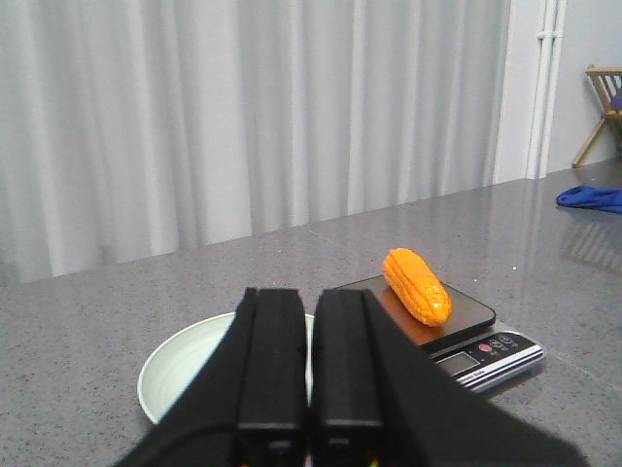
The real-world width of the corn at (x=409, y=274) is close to 4.4 centimeters.
